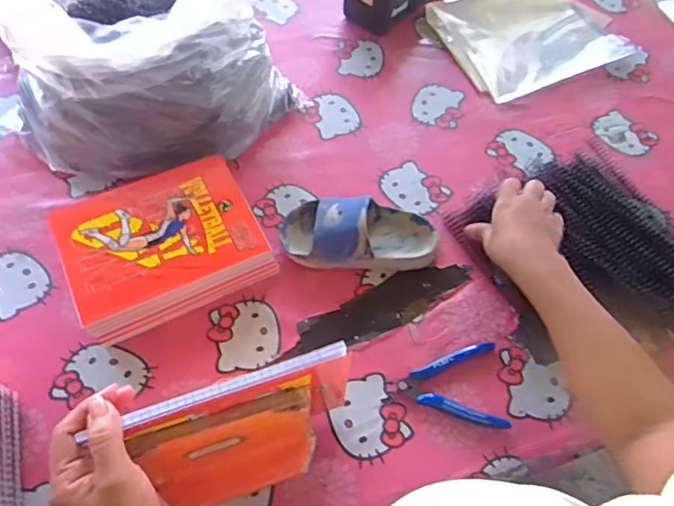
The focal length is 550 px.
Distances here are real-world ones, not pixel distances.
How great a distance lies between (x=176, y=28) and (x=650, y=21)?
0.786 m

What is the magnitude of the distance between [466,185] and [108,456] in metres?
0.504

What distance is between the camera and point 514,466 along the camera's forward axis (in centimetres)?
52.9

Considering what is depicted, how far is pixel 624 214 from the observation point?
659 mm

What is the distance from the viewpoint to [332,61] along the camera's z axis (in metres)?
0.806

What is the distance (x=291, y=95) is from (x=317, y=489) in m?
0.491

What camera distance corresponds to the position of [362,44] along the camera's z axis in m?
0.819

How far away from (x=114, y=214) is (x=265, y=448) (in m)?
0.292

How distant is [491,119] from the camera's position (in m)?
0.768

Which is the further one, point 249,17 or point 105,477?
point 249,17

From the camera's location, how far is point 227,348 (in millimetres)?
577

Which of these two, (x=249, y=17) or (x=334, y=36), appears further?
(x=334, y=36)

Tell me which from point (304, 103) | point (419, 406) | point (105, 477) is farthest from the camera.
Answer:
point (304, 103)

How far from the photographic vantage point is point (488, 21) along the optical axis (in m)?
0.842

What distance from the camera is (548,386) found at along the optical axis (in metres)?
0.571

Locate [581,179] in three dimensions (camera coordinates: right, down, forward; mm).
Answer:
(295, -89, 665)

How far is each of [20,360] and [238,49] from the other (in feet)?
1.355

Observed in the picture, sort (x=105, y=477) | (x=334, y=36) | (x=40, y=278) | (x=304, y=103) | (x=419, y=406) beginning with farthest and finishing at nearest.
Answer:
1. (x=334, y=36)
2. (x=304, y=103)
3. (x=40, y=278)
4. (x=419, y=406)
5. (x=105, y=477)

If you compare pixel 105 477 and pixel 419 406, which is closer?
pixel 105 477

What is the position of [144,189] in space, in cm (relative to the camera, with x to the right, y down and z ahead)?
(-21.6, -7.2, 62.0)

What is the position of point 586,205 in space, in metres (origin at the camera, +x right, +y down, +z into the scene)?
(0.294, -0.056, 0.651)

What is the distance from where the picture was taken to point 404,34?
846 mm

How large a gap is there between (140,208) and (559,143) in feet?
1.765
